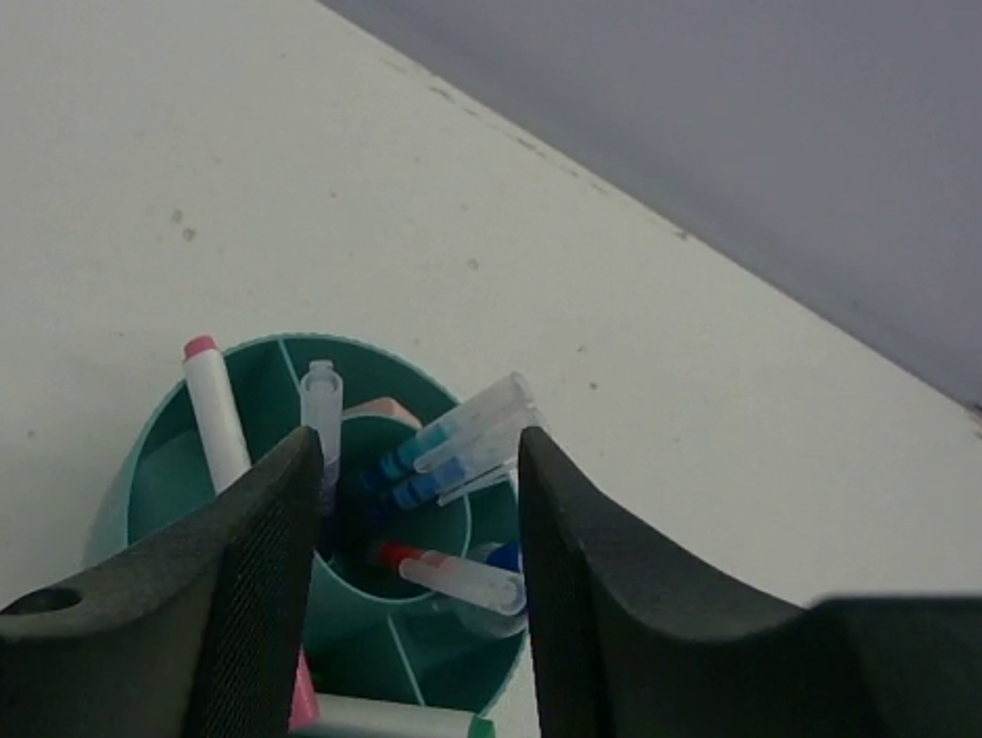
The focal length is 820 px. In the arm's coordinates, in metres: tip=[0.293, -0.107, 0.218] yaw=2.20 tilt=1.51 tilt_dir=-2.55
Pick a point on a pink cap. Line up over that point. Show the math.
Pink cap: pixel (201, 348)
Spot straight below the gripper: (132, 729)
Error right in the picture ≈ -0.025 m (measured in the arm's xy plane; from this camera angle, the point appears right of the landing spot)
Error up in the picture ≈ 0.090 m
Picture right, in the arm's axes = (cos(yaw), sin(yaw)) = (cos(2.20), sin(2.20)) = (-0.589, 0.808)
Picture up, in the arm's axes = (-sin(yaw), cos(yaw)) = (-0.808, -0.589)
Move = error right · picture right + error up · picture up = -0.025 · (-0.589, 0.808) + 0.090 · (-0.808, -0.589) = (-0.058, -0.073) m
New position = tip + move = (0.293, -0.107) + (-0.058, -0.073) = (0.235, -0.180) m
Distance to move = √((-0.058)² + (-0.073)²) = 0.093 m
Lined up before the move (within 0.02 m)? 0.093 ≥ 0.02, so no
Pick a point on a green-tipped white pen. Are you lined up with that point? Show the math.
Green-tipped white pen: pixel (391, 726)
Spot straight below the gripper: (132, 729)
Error right in the picture ≈ 0.055 m
Error up in the picture ≈ -0.013 m
Picture right, in the arm's axes = (cos(yaw), sin(yaw)) = (cos(2.20), sin(2.20)) = (-0.589, 0.808)
Picture up, in the arm's axes = (-sin(yaw), cos(yaw)) = (-0.808, -0.589)
Move = error right · picture right + error up · picture up = 0.055 · (-0.589, 0.808) + (-0.013) · (-0.808, -0.589) = (-0.022, 0.052) m
New position = tip + move = (0.293, -0.107) + (-0.022, 0.052) = (0.271, -0.055) m
Distance to move = √((-0.022)² + 0.052²) = 0.056 m
Lined up (within 0.02 m)? 0.056 ≥ 0.02, so no
